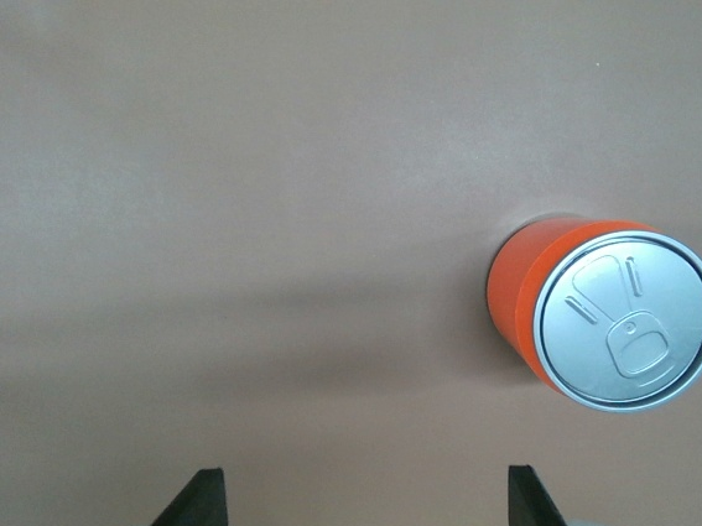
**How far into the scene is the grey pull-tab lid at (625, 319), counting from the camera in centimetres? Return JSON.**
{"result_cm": 42}

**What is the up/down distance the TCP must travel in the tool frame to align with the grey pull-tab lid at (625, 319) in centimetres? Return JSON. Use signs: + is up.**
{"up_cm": 1}

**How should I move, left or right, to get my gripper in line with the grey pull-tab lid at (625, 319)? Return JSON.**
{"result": "right"}

